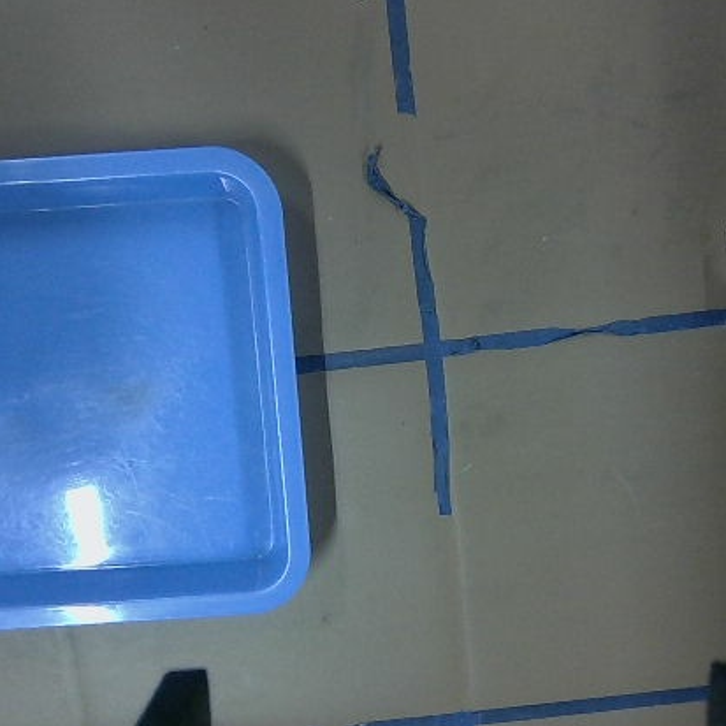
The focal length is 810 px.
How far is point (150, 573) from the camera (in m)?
0.495
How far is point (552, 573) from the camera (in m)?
0.507
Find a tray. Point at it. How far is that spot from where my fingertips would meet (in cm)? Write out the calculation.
Where the fingertips would meet: at (455, 688), depth ≈ 16.0 cm
Tray: at (64, 419), depth ≈ 48.5 cm
Forward = object depth - fingertip depth = 48.5 - 16.0 = 32.5 cm
Right of the fingertips ≈ -21.1 cm
Down from the fingertips ≈ -3.8 cm
Straight-line distance = sqrt(forward^2 + right^2 + down^2) = sqrt(32.5^2 + (-21.1)^2 + (-3.8)^2) = 38.9 cm
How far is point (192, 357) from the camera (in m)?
0.480
